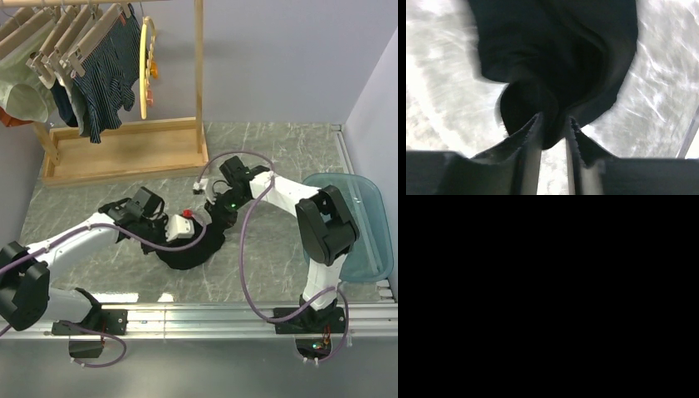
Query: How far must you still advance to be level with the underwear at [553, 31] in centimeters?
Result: 8.9
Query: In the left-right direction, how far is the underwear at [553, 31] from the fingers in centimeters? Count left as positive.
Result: 0.4
